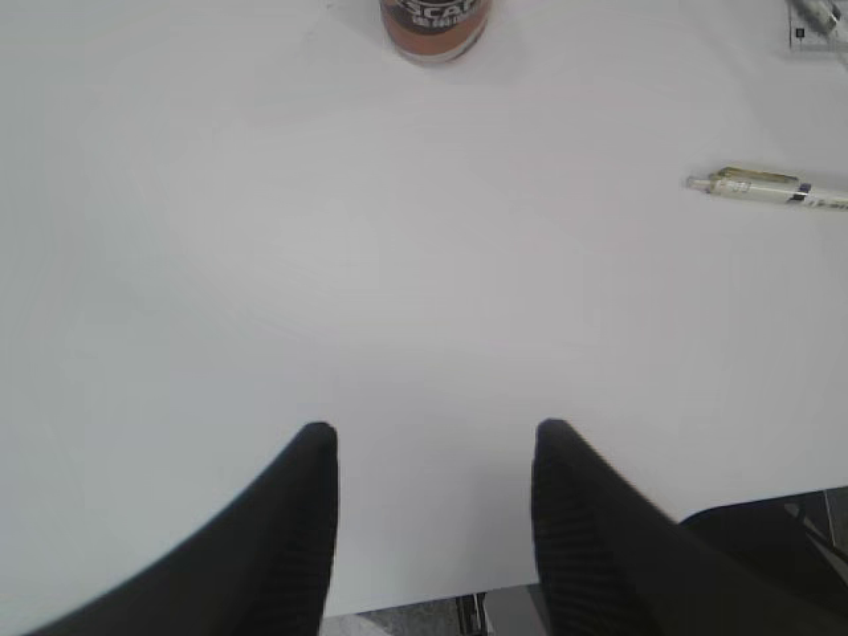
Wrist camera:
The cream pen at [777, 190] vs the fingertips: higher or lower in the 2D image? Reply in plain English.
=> In the 2D image, the cream pen at [777, 190] appears higher than the fingertips.
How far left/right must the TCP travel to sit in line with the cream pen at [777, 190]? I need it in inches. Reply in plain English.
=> About 7.2 inches right.
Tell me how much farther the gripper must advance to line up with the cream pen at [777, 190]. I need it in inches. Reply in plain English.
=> I'd say 9.7 inches.
